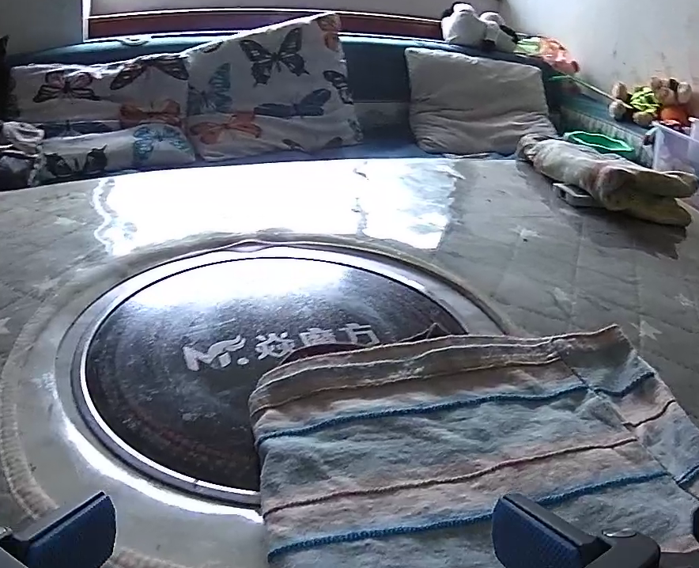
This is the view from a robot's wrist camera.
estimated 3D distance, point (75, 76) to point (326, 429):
1.8 m
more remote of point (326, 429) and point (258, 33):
Point (258, 33)
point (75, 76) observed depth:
1.6 m
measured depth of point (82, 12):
1.8 m
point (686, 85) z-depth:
1.9 m
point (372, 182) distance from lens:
0.6 m
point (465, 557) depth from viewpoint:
0.2 m
